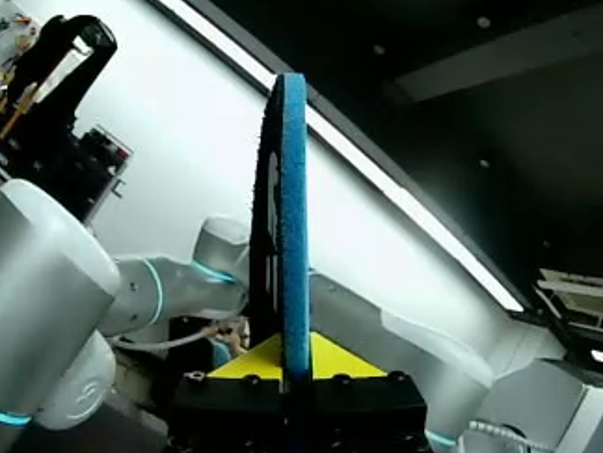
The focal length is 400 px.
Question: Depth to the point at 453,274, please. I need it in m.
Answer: 4.12 metres

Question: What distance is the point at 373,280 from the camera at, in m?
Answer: 3.70 metres

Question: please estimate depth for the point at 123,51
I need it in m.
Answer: 2.73 metres

